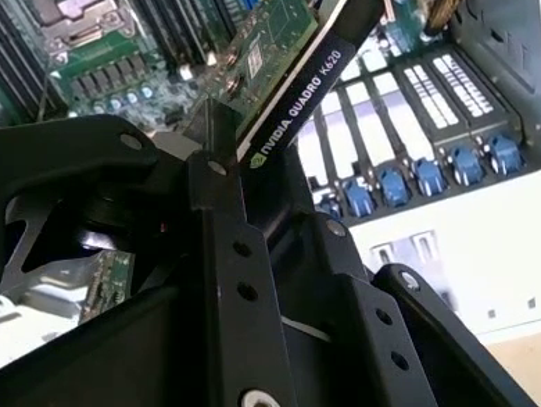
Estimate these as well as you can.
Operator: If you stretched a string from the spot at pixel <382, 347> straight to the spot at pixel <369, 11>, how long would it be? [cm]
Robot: 7.8 cm
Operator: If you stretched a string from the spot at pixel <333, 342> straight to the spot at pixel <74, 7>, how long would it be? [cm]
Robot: 33.8 cm
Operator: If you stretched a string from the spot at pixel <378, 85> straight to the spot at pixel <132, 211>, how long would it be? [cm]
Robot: 30.6 cm
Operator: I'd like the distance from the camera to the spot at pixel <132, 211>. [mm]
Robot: 107 mm
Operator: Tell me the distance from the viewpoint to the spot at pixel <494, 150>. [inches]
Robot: 11.9 in
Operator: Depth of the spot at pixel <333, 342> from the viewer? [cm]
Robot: 9.2 cm
